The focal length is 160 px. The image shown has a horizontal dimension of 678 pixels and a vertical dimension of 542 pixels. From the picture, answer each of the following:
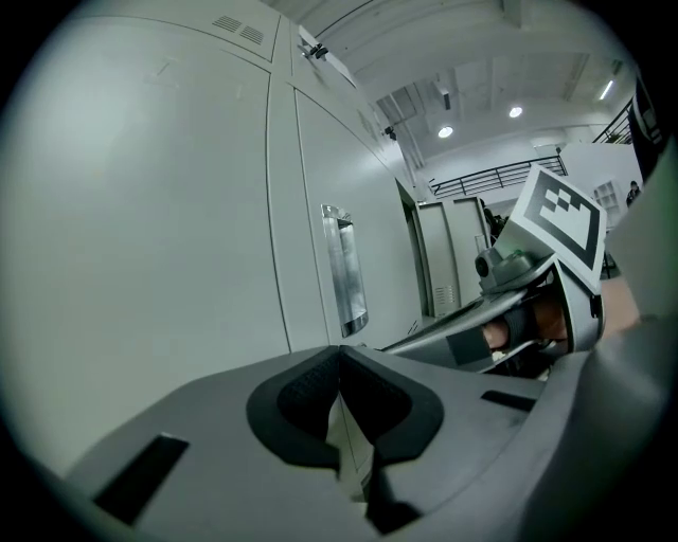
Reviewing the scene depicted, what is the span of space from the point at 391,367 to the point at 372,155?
314mm

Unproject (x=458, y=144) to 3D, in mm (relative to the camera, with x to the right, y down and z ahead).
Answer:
(4558, -4793, 4375)

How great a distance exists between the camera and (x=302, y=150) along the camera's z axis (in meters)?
0.113

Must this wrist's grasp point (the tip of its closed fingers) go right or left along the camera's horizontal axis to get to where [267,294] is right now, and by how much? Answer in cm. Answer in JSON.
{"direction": "left", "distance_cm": 4.5}

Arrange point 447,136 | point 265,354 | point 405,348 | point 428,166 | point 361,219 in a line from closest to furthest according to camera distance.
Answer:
1. point 265,354
2. point 405,348
3. point 361,219
4. point 447,136
5. point 428,166

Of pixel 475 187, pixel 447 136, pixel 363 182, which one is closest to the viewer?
pixel 363 182

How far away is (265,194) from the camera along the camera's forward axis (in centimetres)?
8.4

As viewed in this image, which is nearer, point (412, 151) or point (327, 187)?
point (327, 187)

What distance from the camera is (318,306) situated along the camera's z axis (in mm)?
105

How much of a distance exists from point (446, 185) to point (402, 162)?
6.720 metres

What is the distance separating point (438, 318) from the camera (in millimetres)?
535

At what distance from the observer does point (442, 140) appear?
434.5cm

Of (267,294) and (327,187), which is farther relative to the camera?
(327,187)

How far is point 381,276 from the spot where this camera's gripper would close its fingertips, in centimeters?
10.1

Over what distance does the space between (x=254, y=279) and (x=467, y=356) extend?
0.393 ft

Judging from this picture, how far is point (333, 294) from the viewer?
11.8 centimetres

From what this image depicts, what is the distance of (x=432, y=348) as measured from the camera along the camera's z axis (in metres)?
0.080

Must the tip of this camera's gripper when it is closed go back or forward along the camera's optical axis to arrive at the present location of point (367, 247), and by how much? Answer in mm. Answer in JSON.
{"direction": "forward", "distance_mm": 61}

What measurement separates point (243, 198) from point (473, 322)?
140 mm

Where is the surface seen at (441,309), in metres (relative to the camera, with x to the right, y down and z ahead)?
(0.382, 0.152, 0.534)

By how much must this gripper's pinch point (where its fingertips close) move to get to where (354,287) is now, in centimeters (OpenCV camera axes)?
(0.5, -3.7, 3.0)

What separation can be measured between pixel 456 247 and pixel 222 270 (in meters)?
0.659

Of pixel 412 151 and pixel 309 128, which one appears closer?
pixel 309 128

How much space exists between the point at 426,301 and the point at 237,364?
63.4cm

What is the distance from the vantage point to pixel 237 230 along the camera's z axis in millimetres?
70

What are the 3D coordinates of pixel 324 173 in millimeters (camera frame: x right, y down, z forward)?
(-13, -87, 132)

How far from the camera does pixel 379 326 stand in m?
0.168
